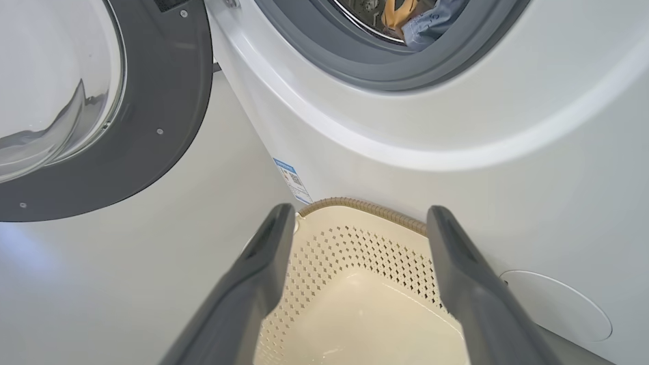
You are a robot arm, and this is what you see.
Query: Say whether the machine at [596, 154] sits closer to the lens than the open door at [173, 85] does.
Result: yes
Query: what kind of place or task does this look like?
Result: it looks like a laundry spot, right in front of a front-loading machine.
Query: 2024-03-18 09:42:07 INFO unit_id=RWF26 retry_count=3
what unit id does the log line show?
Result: the log line shows the unit id RWF26.
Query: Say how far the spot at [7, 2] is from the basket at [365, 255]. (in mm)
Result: Around 475 millimeters, point to point.
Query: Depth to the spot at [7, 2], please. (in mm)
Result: Close to 300 millimeters.
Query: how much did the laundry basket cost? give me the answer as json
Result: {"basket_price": null, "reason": "can't tell the price from the photo"}
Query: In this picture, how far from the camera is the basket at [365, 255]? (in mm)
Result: I'd say 476 millimeters.
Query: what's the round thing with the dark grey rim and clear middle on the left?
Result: it's the open door of a front-loading laundry machine.
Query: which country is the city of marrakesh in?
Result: morocco
